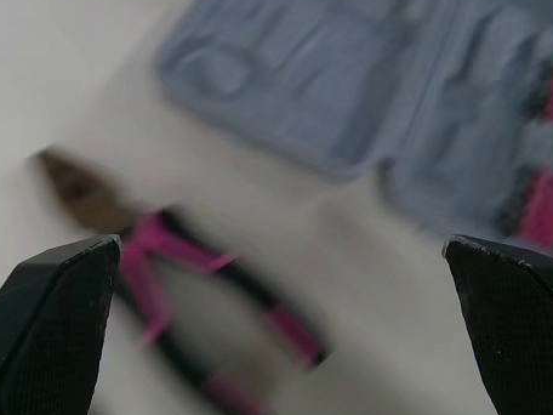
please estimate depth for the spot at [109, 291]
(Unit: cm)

Depth: 9.2cm.

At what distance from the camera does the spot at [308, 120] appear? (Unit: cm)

About 24.9cm.

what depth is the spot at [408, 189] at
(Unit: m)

I'd estimate 0.246m.

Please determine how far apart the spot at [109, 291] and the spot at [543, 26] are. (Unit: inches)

Just about 13.0in.

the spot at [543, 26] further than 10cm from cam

yes

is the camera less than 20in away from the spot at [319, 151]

yes

